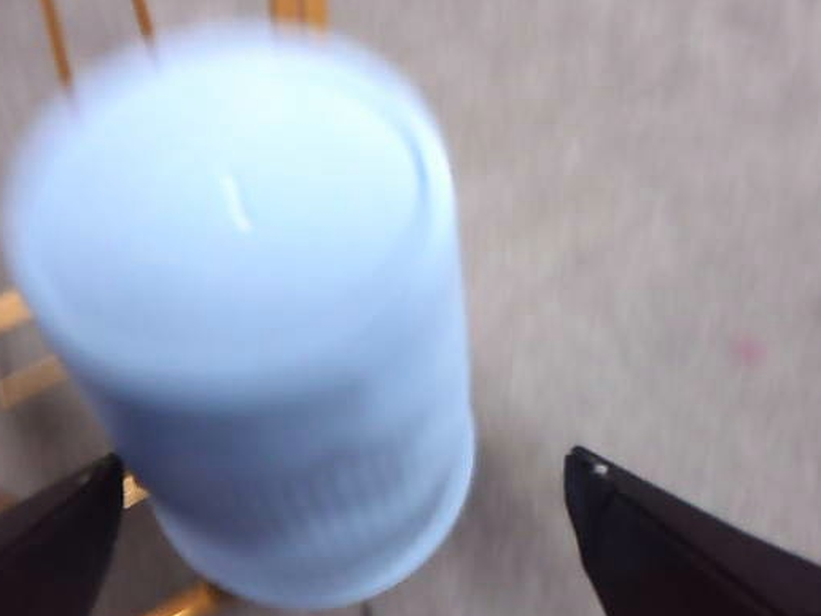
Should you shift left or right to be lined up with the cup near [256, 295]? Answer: My answer: left.
